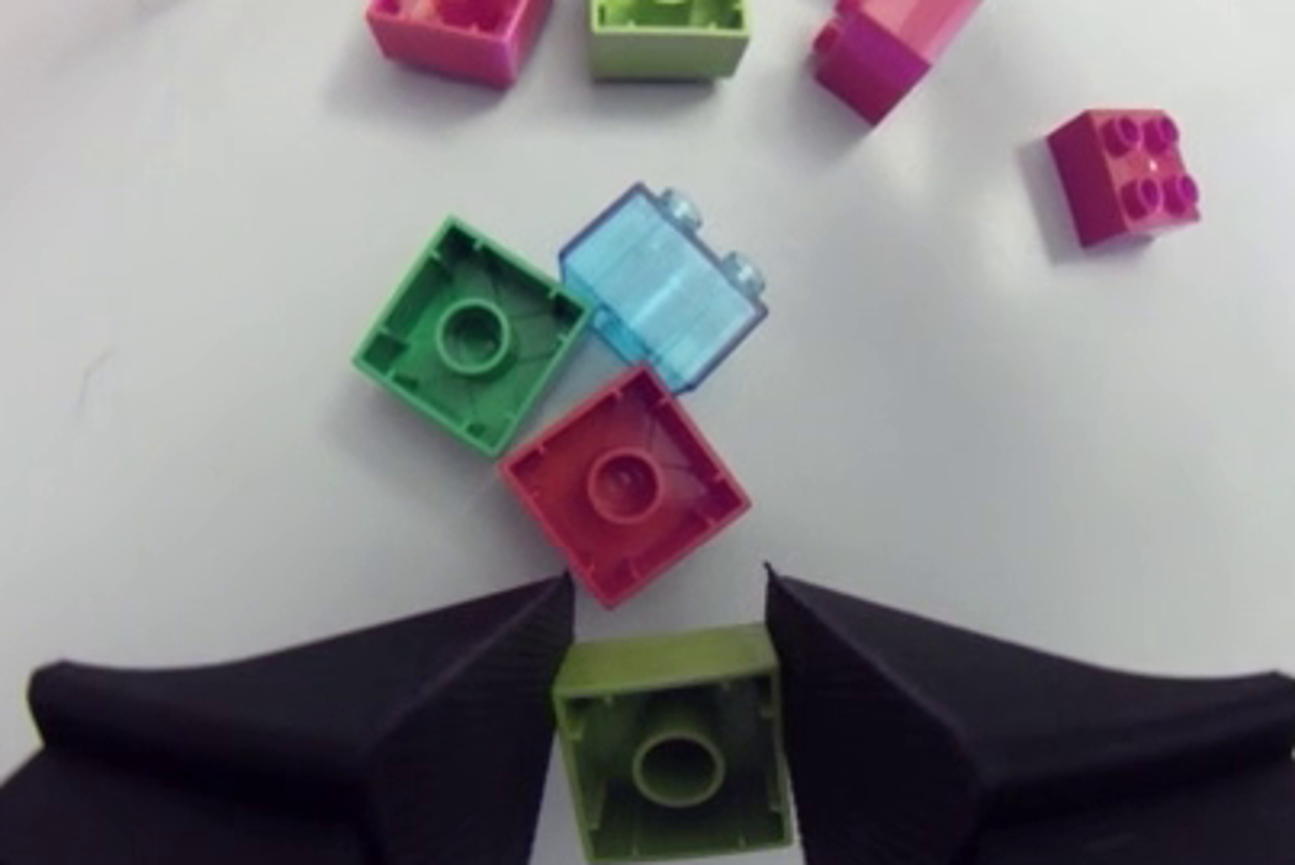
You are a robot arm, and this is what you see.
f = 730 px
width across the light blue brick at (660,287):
3 cm.
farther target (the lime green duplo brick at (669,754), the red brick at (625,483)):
The red brick.
